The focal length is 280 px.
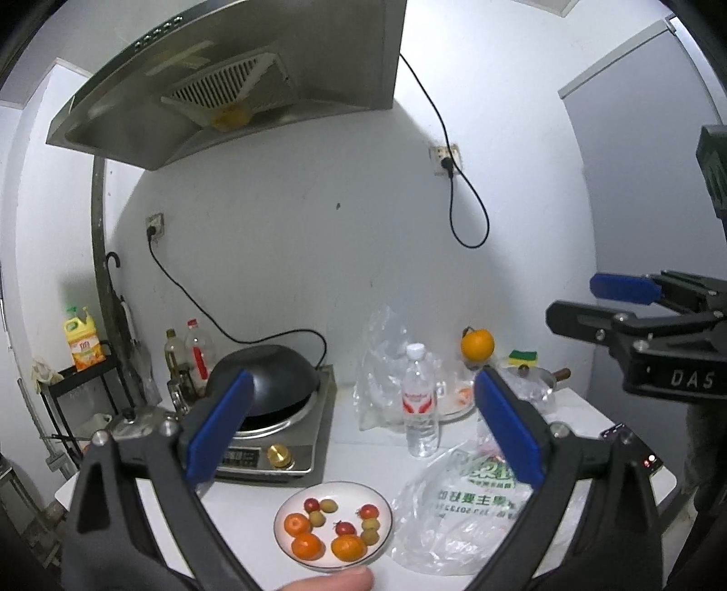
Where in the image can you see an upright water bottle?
(420,409)

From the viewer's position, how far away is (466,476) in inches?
15.08

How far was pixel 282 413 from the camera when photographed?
1.759ft

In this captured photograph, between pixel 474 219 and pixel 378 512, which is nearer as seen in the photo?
pixel 378 512

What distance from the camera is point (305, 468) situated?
393 mm

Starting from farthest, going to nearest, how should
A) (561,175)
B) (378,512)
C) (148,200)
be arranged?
1. (148,200)
2. (561,175)
3. (378,512)

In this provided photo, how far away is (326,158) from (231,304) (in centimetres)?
53.3

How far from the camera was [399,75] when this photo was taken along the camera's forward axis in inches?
27.27

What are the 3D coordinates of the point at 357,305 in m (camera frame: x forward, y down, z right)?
(0.801, 0.033, -0.010)

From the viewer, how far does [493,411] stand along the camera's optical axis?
9.1cm

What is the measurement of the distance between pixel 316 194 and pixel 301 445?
64.5 centimetres

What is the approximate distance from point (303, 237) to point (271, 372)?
1.285 feet

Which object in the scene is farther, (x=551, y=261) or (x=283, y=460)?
(x=551, y=261)

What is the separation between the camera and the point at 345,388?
81.4 cm

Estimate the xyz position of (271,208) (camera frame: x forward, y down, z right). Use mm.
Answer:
(772, -252, -265)

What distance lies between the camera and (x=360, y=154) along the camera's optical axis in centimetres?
74.0

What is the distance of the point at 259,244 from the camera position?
78.7cm

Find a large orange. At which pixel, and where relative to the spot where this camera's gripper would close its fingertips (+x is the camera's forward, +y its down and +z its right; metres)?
(477, 344), offset (0.557, 0.100, 0.310)

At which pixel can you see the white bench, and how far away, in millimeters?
[354,468], 462 millimeters

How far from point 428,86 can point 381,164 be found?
13.31 inches

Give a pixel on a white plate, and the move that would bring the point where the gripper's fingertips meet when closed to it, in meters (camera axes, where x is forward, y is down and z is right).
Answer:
(380,503), offset (0.206, 0.286, 0.031)
